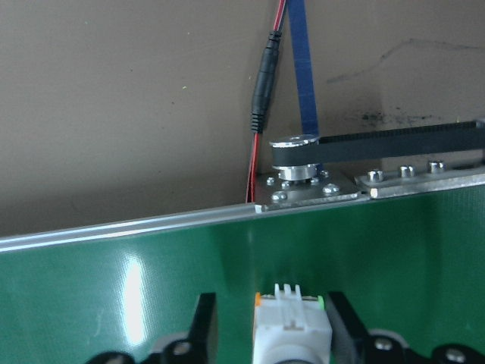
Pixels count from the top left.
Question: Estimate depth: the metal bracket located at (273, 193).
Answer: 178 mm or so.

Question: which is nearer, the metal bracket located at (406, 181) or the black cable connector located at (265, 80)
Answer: The nearer one is the metal bracket.

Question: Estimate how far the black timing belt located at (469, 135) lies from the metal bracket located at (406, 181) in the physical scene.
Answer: About 34 mm.

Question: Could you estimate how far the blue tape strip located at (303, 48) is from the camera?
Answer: About 210 mm.

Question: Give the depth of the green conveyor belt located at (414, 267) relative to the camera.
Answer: About 165 mm from the camera.

